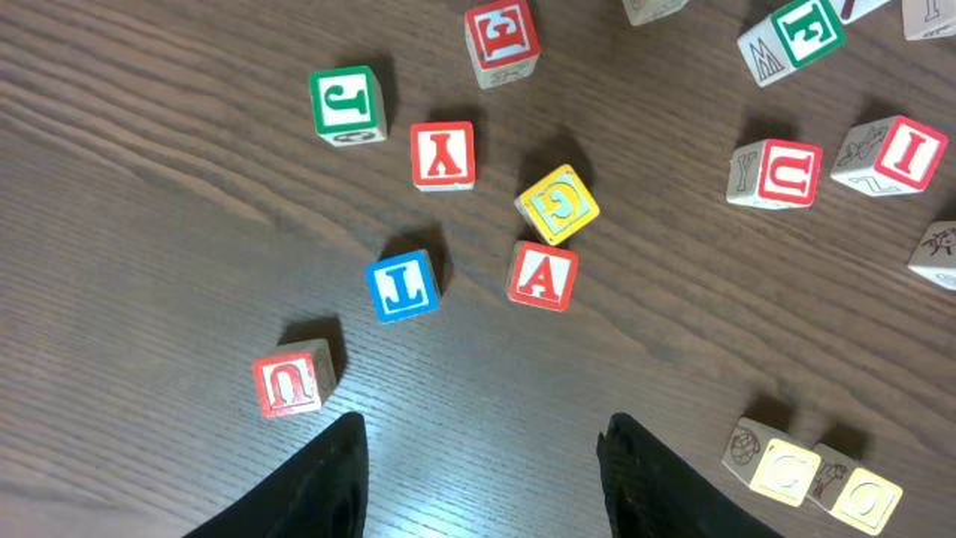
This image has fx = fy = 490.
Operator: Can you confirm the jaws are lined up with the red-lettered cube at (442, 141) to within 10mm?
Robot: No.
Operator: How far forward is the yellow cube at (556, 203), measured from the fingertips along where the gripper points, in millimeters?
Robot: 158
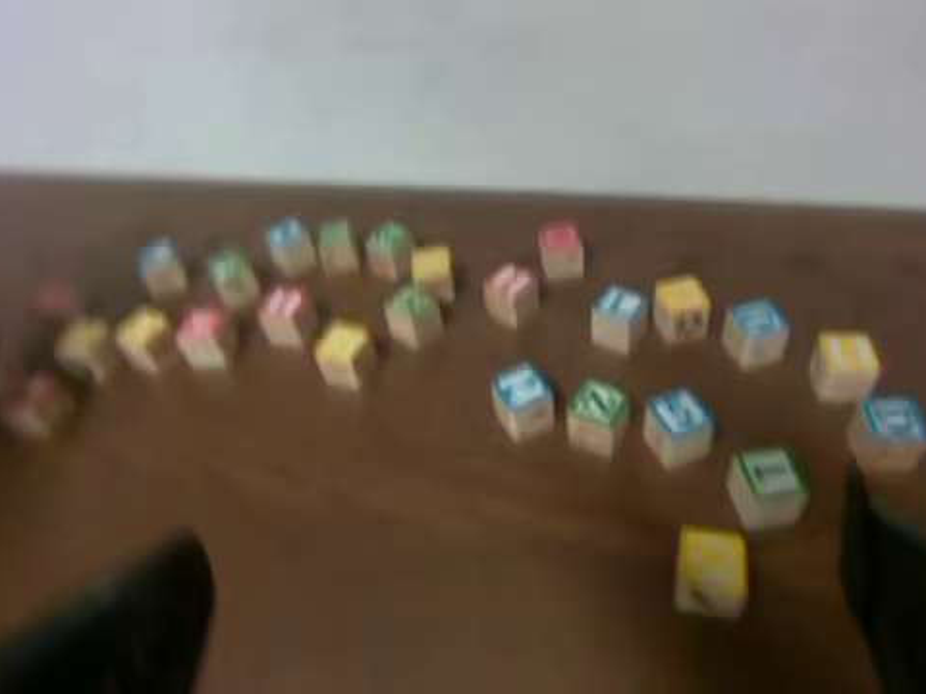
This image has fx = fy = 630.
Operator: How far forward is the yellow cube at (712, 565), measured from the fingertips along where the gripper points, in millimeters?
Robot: 164
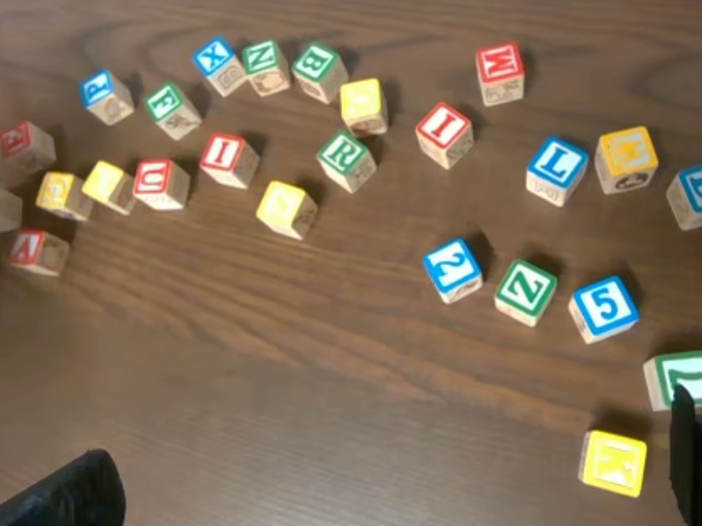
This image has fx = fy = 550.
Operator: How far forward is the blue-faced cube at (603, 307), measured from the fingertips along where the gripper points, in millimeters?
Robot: 224
